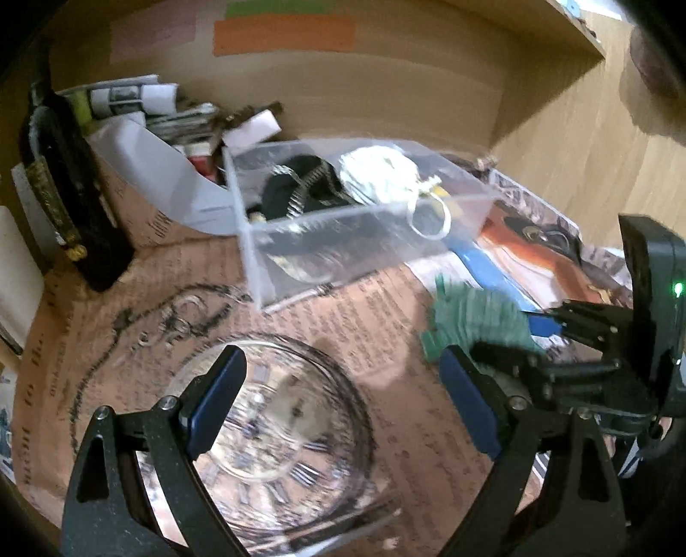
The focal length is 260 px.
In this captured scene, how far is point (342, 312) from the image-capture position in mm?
207

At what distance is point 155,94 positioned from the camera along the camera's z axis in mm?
166

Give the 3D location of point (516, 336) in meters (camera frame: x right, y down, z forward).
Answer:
(0.134, 0.045, 0.170)

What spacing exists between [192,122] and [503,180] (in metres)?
0.523

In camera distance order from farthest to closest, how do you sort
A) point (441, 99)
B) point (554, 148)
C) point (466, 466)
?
point (441, 99) → point (554, 148) → point (466, 466)

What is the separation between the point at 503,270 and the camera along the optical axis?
264 mm

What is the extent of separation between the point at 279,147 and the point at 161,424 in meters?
0.274

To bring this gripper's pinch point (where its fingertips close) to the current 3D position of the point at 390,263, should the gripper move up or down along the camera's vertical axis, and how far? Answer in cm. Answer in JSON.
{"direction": "up", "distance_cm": 4.8}

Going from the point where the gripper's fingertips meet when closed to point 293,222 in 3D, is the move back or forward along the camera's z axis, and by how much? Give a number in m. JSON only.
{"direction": "forward", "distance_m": 0.025}

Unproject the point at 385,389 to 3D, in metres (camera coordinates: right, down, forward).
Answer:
(0.028, 0.074, 0.165)

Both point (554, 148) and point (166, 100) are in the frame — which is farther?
point (554, 148)

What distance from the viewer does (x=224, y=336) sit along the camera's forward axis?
0.182 m

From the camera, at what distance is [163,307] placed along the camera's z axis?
0.189m

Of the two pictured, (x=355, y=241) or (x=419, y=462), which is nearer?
(x=419, y=462)

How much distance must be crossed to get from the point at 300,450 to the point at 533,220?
48.0 cm

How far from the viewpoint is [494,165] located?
0.441m

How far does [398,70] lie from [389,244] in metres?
0.313

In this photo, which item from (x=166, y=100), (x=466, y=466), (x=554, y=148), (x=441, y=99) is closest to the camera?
(x=466, y=466)

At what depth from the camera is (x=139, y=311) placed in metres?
0.183

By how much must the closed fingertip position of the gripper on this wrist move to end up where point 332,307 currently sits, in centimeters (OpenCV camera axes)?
(-0.8, -1.1, 7.9)

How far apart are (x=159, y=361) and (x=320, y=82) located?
392 mm

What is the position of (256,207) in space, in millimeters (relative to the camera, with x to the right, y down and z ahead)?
(-67, -54, 193)

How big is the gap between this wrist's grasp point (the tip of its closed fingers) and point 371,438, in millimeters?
66

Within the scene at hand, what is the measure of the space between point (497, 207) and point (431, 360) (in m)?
0.327

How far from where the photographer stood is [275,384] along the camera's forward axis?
160 mm

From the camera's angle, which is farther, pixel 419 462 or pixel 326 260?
pixel 326 260

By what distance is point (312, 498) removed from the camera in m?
0.110
